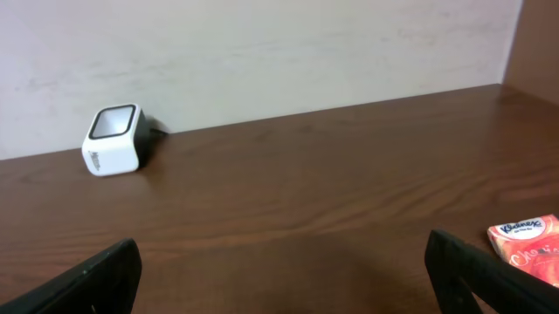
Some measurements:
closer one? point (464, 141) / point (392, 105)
Point (464, 141) is closest.
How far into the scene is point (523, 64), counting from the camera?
Maybe 57.3 cm.
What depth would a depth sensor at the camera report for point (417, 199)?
The depth is 35.0 cm.
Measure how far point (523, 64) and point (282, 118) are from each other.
roughly 50.4 cm
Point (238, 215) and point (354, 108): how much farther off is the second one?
24.7 cm, approximately.
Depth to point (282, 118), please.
61.8 cm from the camera.
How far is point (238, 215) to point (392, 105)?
Roughly 42.1 cm in a straight line.
